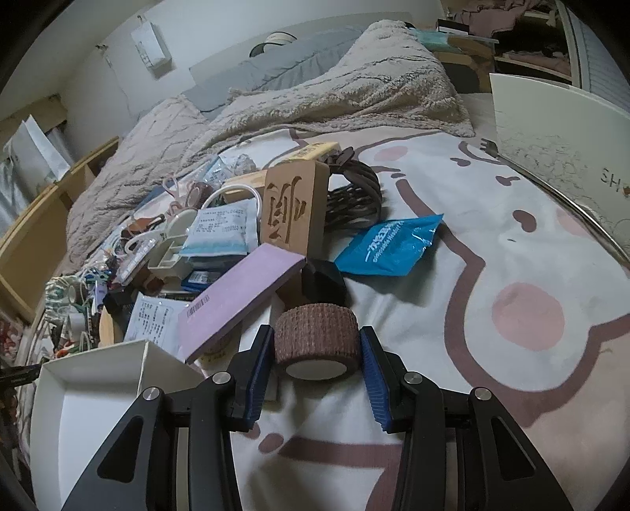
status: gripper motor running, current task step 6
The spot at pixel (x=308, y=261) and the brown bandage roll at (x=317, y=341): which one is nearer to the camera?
The nearer one is the brown bandage roll at (x=317, y=341).
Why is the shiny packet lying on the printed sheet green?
It's actually blue, not green.
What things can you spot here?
I can see a brown roll, a blue packet, a purple box, a brown box, a bundled black cable, a white open box and a quilted blanket on a bed.
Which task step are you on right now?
I'm on task step 6.
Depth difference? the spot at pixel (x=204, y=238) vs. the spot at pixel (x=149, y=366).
It's 0.099 m deeper.
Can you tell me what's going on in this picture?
A black gripper is holding a brown roll above a bed with a patterned sheet, next to a jumbled pile of small boxes, packets and cables.
